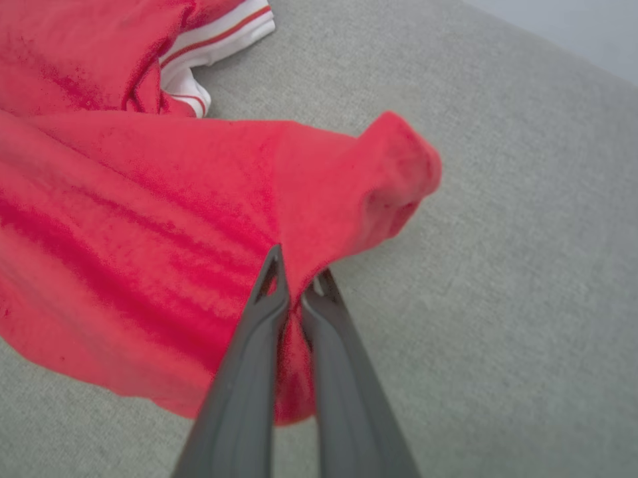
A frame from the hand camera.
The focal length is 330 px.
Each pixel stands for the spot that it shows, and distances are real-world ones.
A straight line from the spot at pixel <73, 442> to the spot at pixel <609, 307> would be 28.8cm long.
Comparing how far the spot at pixel <609, 307> and the spot at pixel <40, 267> are from the camera, the nearer is the spot at pixel <40, 267>.
The picture puts the spot at pixel <123, 410> at a depth of 15.0cm.
From the camera's viewpoint, the farther of the spot at pixel <570, 435> and the spot at pixel <528, 68> is the spot at pixel <528, 68>.
The camera's distance to the spot at pixel <73, 442> comes out to 14.6cm.
